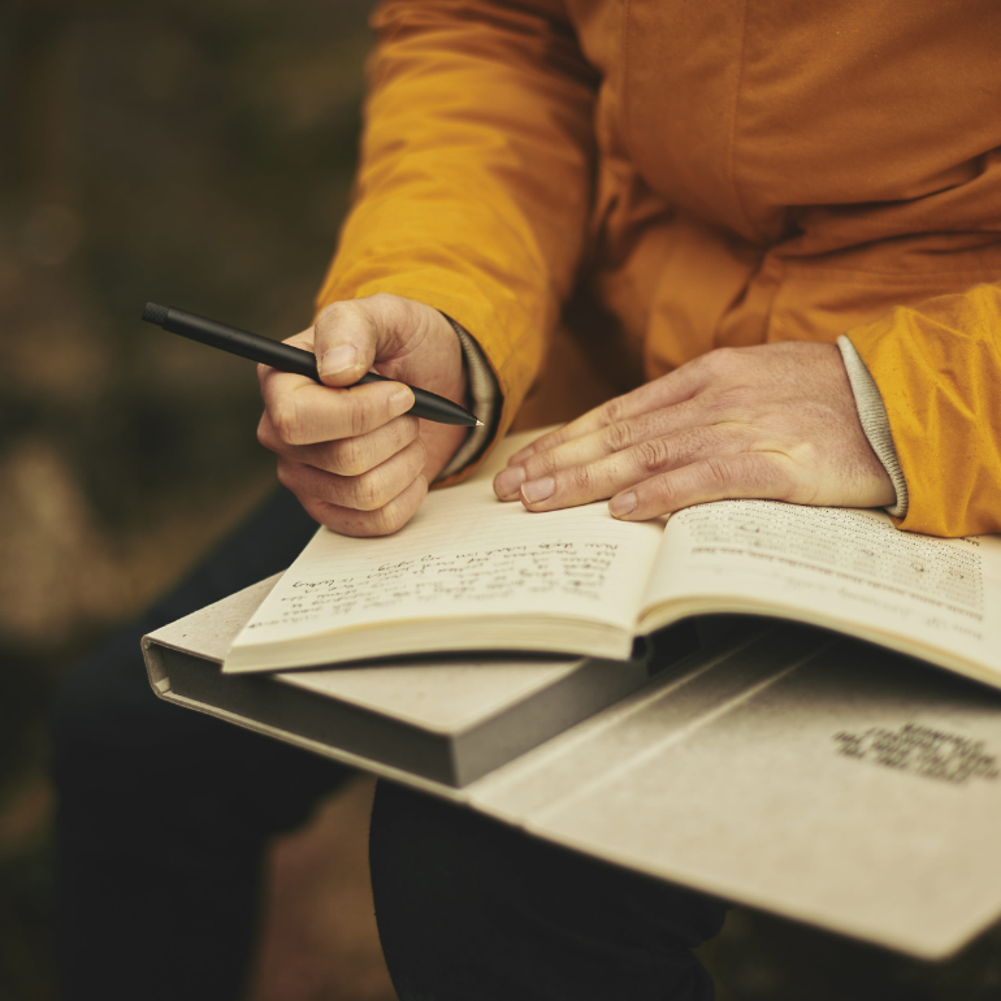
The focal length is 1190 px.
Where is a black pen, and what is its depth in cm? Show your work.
Pixel: (289, 358)
Opposite edges: (146, 311), (477, 423)
Apparent size = √((477 − 146)² + (423 − 311)²) = 349 px
True size ≈ 13.1 cm
Depth = focal length × true size / apparent size = 1190 × 13.1 / 349 = 44.7 cm
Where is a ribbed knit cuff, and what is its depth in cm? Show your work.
Pixel: (875, 423)
Opposite edges: (844, 334), (905, 512)
Apparent size = √((905 − 844)² + (512 − 334)²) = 188 px
True size ≈ 6.9 cm
Depth = focal length × true size / apparent size = 1190 × 6.9 / 188 = 43.7 cm
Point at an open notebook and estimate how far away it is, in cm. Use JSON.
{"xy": [655, 584], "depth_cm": 36.6}
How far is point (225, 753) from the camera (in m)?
0.528
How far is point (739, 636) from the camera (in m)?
0.420
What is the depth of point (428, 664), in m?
0.371
